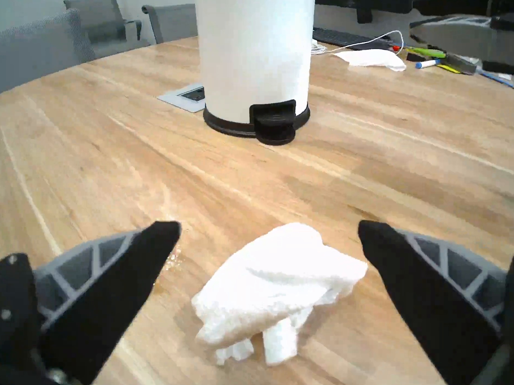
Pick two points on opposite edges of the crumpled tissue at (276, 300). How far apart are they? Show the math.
Actual span ~ 6.5 cm
Edge pixels: (228, 258), (303, 324)
Span in pixels = sqrt((303 - 228)**2 + (324 - 258)**2) = 100 px
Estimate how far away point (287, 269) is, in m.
0.154
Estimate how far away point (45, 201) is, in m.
0.269
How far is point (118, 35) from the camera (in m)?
2.196
